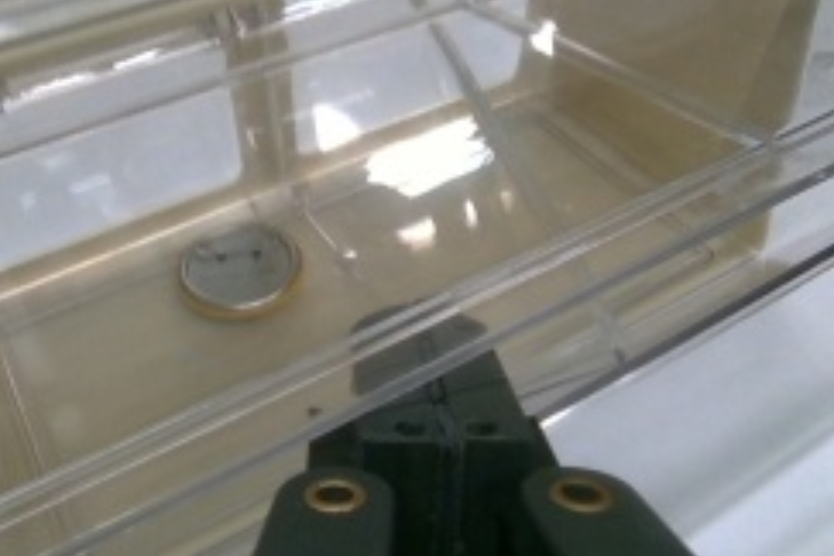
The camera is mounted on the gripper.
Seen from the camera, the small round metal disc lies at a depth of 25.8 cm.
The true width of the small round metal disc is 4.0 cm.
